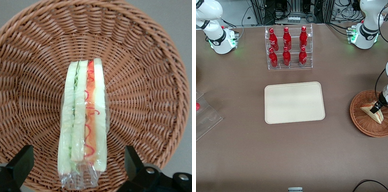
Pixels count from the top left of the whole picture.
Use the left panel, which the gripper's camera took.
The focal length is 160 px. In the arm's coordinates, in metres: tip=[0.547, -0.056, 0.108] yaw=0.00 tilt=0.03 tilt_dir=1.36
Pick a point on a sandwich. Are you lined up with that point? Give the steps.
Sandwich: at (83, 128)
Where the gripper would land: (80, 147)
Offset right in the image ~ 0.003 m
Offset up in the image ~ 0.022 m
Image right, in the arm's axes = (cos(yaw), sin(yaw)) = (cos(0.00), sin(0.00)) = (1.000, 0.000)
Image up, in the arm's axes = (-sin(yaw), cos(yaw)) = (0.000, 1.000)
Move = offset right * image right + offset up * image up = 0.003 * (1.000, 0.000) + 0.022 * (0.000, 1.000) = (0.003, 0.022) m
Target = tip + move = (0.547, -0.056) + (0.003, 0.022) = (0.550, -0.034) m
Length of the move = sqrt(0.003**2 + 0.022**2) = 0.022 m
Lined up (within 0.02 m)? 0.022 >= 0.02, so no
